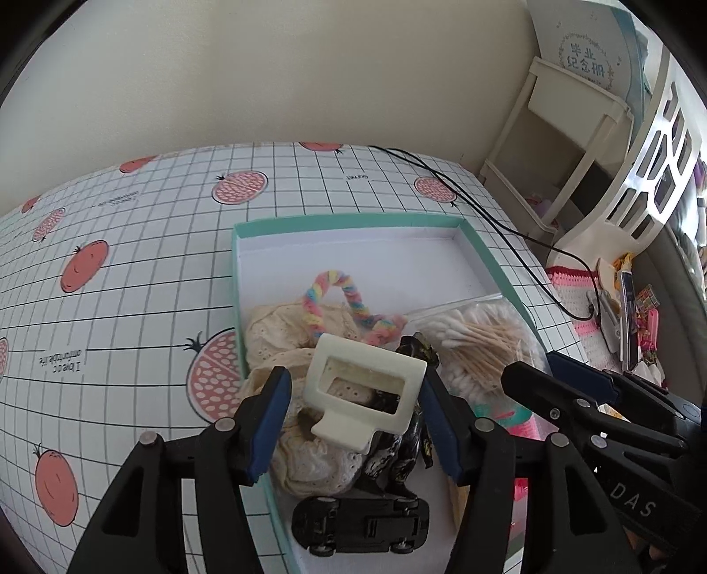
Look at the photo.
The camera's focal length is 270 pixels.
Between the surface at 317,378 and the surface at 320,88, the distance is 42.4 cm.
Between the surface at 348,481 and the surface at 191,448, the distance is 8.5 cm.
Between the surface at 315,103 and the surface at 224,118, the distance is 14.8 cm.
Between the surface at 479,156 and the surface at 348,481, the one more in the foreground is the surface at 348,481.
The surface at 320,88 is at a depth of 32.4 cm.
Of the surface at 317,378 and the surface at 315,103, the more distant from the viewpoint is the surface at 315,103.
Looking through the camera, the surface at 191,448 is about 6.7 cm away.
The surface at 224,118 lies at roughly 32.1 cm from the camera.
